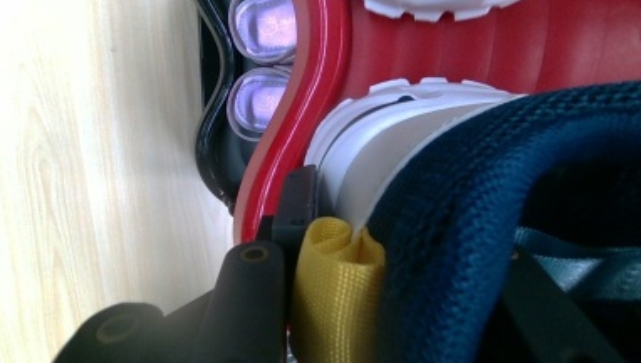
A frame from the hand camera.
Can you measure the red plastic rack shelf at (302, 99) to the spot at pixel (504, 163)?
I get 0.093 m.
Can you measure the spot at pixel (536, 343) to the spot at pixel (79, 73)?
I get 0.443 m.
Can you measure the spot at pixel (91, 226) to the spot at pixel (123, 99)?
I get 0.146 m.
Can you measure the spot at pixel (62, 298) to the spot at pixel (492, 214)?
I get 0.495 m.
Check whether the spot at pixel (62, 298) lies at a greater depth than the red plastic rack shelf at (302, 99).
yep
